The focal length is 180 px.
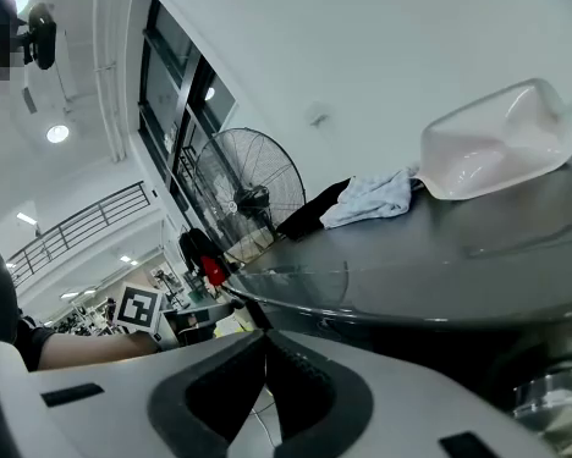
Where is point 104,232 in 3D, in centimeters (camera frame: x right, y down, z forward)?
(-487.9, 0.5, 365.7)

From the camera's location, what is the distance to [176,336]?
22.8 cm

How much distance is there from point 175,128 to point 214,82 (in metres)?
1.033

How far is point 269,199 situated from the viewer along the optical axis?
976 millimetres

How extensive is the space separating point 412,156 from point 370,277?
74.3 cm

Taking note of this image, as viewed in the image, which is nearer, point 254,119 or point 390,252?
point 390,252

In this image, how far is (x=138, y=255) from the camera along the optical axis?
4587 millimetres

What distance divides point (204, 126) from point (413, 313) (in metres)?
2.440

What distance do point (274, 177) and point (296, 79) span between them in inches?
19.88

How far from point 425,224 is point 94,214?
638.2 centimetres

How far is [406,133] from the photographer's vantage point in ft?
2.031

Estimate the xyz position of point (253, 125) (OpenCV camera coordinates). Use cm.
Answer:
(-19.2, -65.9, 108.4)

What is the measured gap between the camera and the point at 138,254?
458.7cm

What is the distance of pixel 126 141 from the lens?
3.809 m

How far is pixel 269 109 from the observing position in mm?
958

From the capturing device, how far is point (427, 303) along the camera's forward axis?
8.3cm

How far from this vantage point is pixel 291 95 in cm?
84.2

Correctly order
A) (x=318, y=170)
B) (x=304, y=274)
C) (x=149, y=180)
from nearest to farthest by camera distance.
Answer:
(x=304, y=274) → (x=318, y=170) → (x=149, y=180)

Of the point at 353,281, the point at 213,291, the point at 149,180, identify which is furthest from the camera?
the point at 149,180

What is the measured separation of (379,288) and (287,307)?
82 mm

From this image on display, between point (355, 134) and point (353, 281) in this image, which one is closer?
point (353, 281)

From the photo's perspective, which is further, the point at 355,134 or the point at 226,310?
the point at 355,134

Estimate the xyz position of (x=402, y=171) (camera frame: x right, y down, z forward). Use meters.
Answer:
(0.188, -0.094, 0.273)
